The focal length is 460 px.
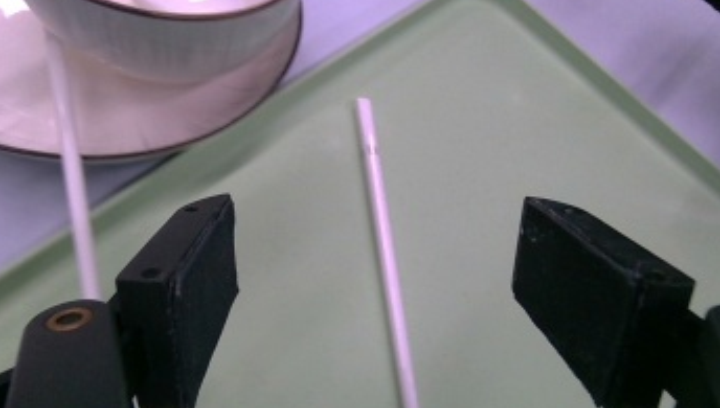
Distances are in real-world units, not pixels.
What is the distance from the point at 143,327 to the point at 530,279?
0.251ft

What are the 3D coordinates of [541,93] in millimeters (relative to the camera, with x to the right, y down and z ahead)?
(114, -70, 298)

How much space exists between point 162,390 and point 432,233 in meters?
0.167

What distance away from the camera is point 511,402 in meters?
0.198

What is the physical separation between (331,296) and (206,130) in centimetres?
8.5

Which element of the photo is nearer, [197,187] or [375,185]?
[197,187]

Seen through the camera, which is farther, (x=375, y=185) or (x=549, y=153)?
(x=549, y=153)

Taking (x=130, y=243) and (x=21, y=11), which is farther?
(x=21, y=11)

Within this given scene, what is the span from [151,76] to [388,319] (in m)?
0.137

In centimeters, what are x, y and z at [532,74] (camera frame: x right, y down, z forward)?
(11.1, -8.4, 30.4)

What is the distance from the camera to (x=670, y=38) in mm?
375

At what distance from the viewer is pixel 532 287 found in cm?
9.8

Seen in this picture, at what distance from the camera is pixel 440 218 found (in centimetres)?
22.8

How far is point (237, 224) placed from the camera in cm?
19.1

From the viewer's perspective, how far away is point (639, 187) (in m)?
0.288

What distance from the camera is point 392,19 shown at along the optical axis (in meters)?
0.267

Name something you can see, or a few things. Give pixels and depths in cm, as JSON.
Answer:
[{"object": "bowl", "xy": [155, 13], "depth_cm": 14.1}, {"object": "tray chopstick", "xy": [392, 283], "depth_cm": 20.3}]

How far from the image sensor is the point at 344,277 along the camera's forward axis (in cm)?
19.8
